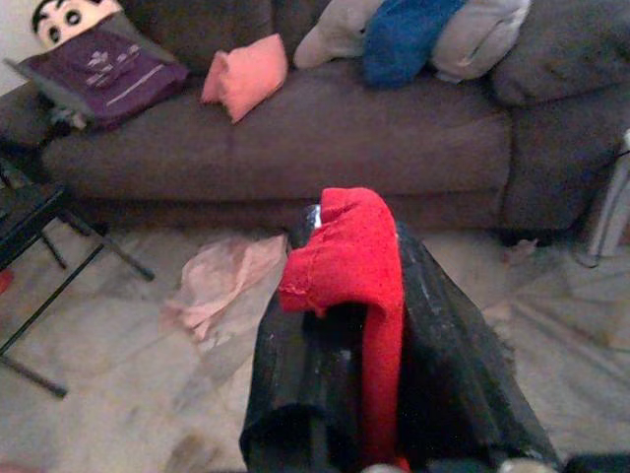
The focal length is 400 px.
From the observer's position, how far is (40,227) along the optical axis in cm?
92.8

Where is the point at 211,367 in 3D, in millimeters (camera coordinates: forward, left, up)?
(978, 257, -337)

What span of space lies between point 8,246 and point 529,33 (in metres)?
1.179

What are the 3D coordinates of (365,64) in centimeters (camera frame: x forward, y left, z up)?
(94.9, -12.1, 39.6)

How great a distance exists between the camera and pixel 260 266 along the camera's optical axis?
1149mm

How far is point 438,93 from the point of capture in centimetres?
90.9

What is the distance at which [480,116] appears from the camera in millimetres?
855

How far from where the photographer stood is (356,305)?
2.46 inches

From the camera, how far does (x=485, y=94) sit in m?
0.869

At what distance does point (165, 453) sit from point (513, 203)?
0.970 metres

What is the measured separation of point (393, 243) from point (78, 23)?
1.538 meters

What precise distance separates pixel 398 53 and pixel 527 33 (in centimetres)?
25.8

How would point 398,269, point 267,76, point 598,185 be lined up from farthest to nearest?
point 267,76 > point 598,185 > point 398,269

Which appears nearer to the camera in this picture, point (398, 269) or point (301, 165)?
point (398, 269)

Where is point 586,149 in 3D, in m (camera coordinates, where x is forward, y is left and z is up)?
(0.836, -0.572, 0.171)

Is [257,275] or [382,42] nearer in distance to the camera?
[382,42]

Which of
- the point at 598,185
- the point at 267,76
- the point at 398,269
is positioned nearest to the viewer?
the point at 398,269

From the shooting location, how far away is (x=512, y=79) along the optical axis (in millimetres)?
784

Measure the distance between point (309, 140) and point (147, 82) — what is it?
0.574 m

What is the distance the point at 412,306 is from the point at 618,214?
41.12 inches

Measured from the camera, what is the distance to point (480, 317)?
0.065 metres

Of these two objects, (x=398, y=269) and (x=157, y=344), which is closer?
(x=398, y=269)

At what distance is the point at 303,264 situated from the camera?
63mm
